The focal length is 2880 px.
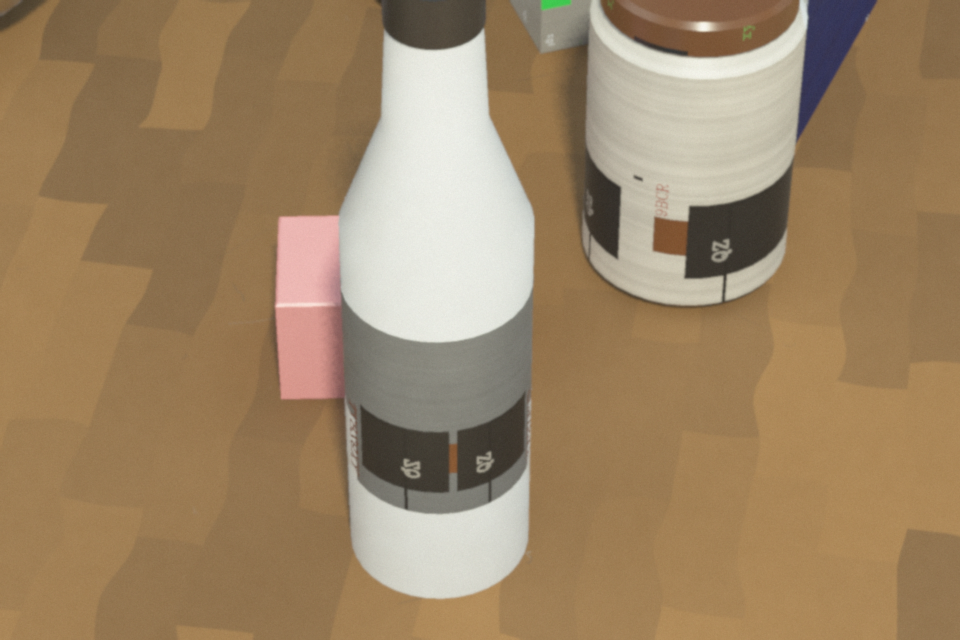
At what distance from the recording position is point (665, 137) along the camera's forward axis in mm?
1000

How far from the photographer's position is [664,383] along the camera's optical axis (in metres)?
1.027

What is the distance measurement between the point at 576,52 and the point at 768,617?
1.027 ft

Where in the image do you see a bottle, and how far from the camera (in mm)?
(437, 318), 867 mm

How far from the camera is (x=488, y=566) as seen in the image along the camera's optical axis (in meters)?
0.947

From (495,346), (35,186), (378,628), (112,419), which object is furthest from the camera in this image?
(35,186)

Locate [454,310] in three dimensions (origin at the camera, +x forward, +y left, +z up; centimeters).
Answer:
(86.5, 0.8, 0.3)

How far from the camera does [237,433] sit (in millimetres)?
1008

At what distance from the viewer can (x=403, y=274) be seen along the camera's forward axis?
2.815ft

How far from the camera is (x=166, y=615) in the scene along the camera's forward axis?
3.099ft

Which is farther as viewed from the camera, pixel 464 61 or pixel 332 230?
pixel 332 230

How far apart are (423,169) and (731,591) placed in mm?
200

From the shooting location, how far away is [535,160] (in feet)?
3.678

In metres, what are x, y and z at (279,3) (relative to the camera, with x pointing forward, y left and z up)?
(1.198, 0.084, 0.132)

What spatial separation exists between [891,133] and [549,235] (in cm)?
15.0

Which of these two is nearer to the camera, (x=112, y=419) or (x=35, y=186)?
(x=112, y=419)

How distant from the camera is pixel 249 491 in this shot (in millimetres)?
987

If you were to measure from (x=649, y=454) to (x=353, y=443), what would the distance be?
0.408 ft
